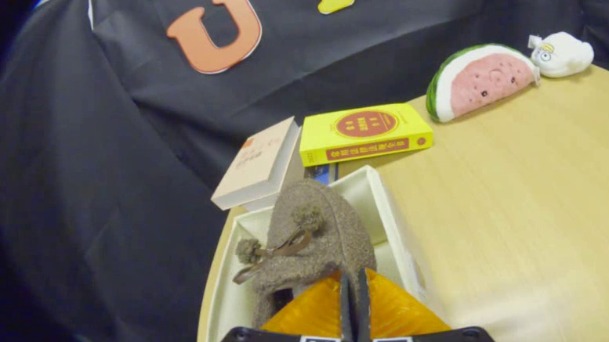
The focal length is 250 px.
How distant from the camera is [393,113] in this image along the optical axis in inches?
21.39

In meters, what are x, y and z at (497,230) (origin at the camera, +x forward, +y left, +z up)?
(0.251, -0.245, -0.096)

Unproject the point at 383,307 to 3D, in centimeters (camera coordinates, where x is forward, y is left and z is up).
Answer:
(9.8, -3.2, -7.5)

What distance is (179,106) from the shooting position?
2.780ft

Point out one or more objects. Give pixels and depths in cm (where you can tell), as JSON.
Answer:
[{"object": "wooden table", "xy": [561, 202], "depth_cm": 20.3}, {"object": "yellow book", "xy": [365, 133], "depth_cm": 48.9}, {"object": "open white storage box", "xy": [389, 210]}, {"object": "watermelon-slice plush", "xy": [481, 80], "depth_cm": 41.0}, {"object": "brown felt shoe", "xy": [318, 241]}, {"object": "cream book", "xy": [257, 164], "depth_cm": 51.8}]

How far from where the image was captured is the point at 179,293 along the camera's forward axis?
741 millimetres

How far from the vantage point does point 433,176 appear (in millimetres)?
401

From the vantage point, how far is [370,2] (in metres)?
0.577

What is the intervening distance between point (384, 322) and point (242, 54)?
2.781 feet

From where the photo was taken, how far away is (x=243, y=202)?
0.515 meters

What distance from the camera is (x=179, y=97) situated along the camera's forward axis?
0.828 m

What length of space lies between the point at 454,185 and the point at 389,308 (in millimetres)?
337

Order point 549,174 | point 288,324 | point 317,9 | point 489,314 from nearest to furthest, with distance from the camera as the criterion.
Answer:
1. point 288,324
2. point 489,314
3. point 549,174
4. point 317,9

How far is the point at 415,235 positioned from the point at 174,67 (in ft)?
3.098

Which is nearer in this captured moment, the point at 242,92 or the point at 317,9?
the point at 317,9

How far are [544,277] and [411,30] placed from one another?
0.794 meters

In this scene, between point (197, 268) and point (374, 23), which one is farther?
point (197, 268)

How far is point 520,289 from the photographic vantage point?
170 millimetres
